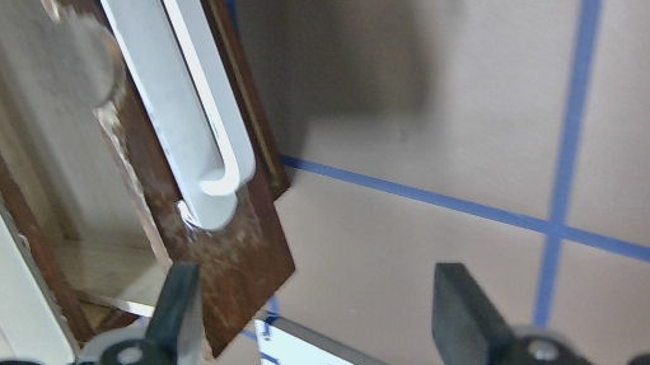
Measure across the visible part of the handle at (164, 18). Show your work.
Physical span: about 3.7 cm
Opposite edges: (116, 38), (200, 4)
Span in pixels = sqrt((200 - 116)^2 + (38 - 4)^2) = 91 px
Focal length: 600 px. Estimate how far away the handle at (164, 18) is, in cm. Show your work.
Distance from the camera = focal length * physical span / span in pixels = 600 * 3.7 / 91 = 24.4 cm
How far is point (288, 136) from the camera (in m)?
0.46
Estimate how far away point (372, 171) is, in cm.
42.6
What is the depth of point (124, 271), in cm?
36.2
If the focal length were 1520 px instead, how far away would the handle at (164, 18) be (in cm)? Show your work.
Distance from the camera = focal length * physical span / span in pixels = 1520 * 3.7 / 91 = 61.8 cm
